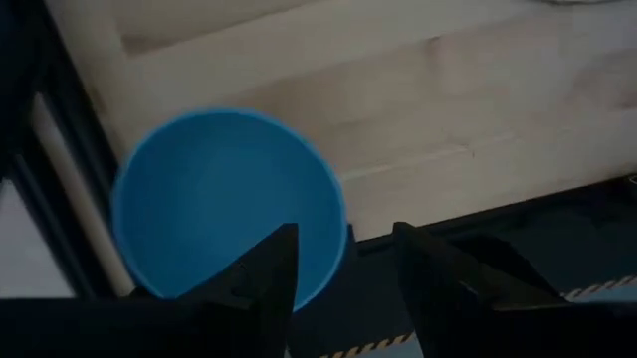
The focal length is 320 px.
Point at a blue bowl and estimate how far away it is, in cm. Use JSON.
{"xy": [227, 199], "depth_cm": 25.1}
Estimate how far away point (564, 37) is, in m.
0.243
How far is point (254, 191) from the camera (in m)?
0.250
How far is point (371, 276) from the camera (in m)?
0.297
